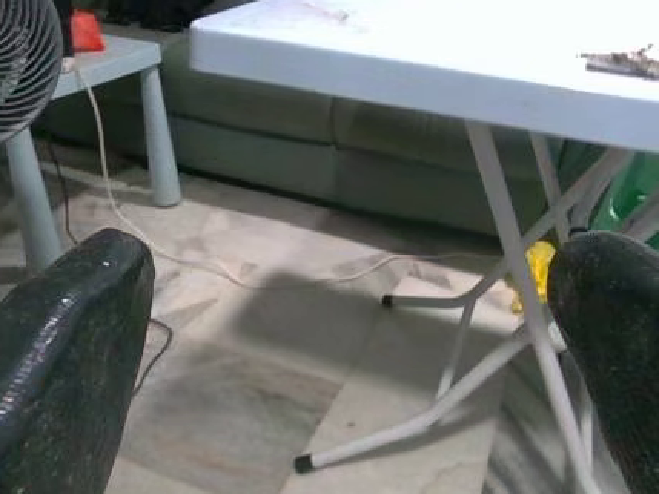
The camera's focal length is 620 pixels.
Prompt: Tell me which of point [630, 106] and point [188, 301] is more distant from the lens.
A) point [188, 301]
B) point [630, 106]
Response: A)

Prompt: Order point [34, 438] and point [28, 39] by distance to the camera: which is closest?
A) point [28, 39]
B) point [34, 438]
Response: B)

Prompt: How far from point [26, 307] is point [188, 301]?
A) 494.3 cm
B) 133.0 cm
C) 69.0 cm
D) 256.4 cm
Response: B)

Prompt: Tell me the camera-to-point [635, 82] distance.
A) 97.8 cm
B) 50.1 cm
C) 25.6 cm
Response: B)

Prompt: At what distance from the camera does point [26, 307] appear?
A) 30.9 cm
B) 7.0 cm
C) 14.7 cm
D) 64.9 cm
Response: B)

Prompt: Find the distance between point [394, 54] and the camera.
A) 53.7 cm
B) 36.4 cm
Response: A)

